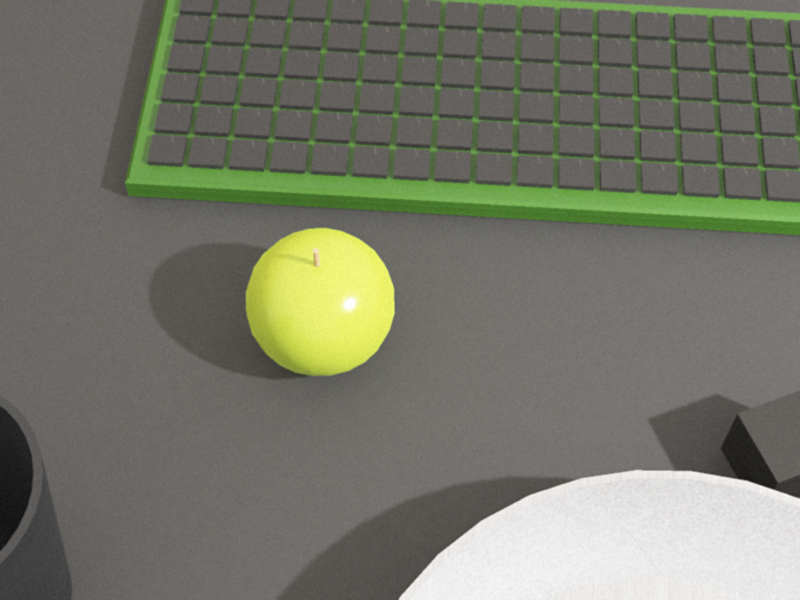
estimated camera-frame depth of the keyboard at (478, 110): 634 millimetres
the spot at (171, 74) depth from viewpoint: 641 millimetres
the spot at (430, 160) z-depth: 618 millimetres
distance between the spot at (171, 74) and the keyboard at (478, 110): 149 millimetres
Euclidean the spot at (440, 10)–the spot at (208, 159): 146 millimetres
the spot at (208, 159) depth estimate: 614 millimetres
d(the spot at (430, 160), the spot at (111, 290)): 157 millimetres
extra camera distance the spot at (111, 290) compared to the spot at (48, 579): 126 millimetres
